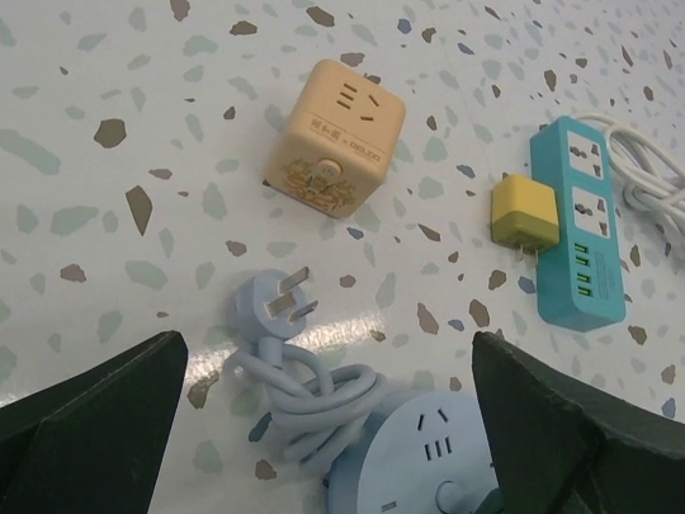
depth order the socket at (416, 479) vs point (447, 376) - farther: Point (447, 376).
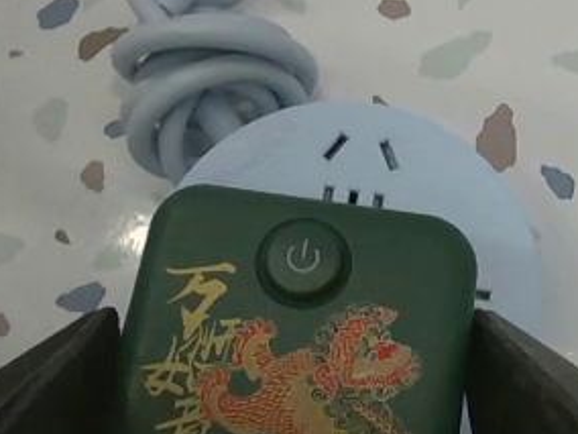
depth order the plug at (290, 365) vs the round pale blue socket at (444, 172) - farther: The round pale blue socket.
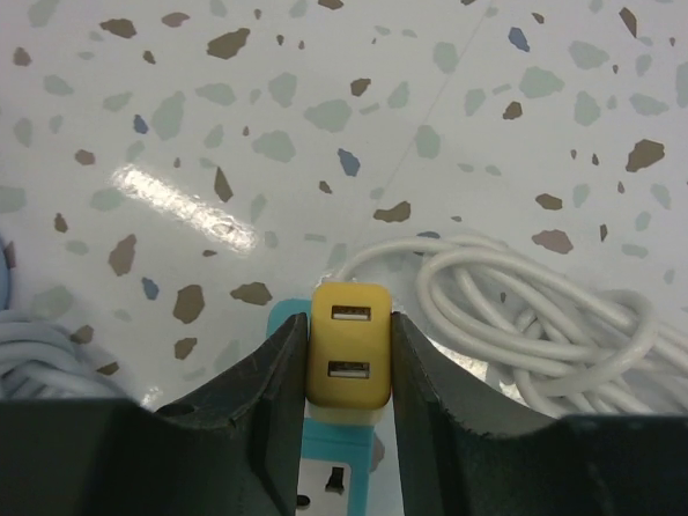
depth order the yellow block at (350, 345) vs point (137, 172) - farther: Point (137, 172).
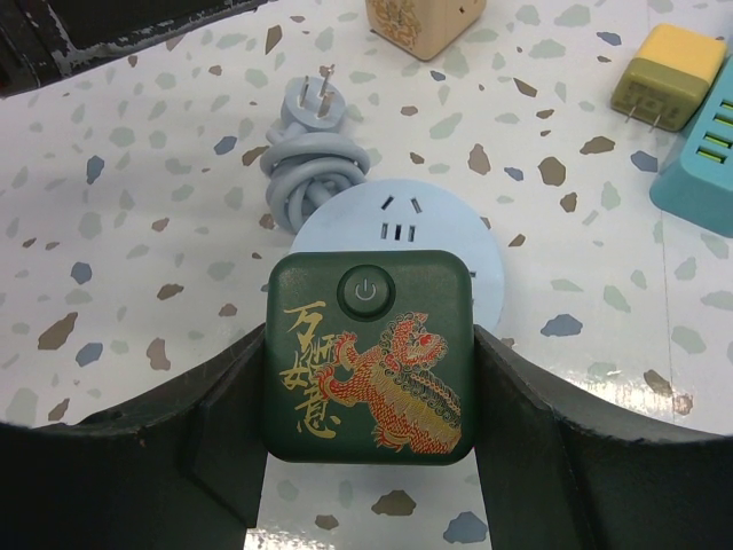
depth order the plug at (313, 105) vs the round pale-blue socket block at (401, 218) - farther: The plug.
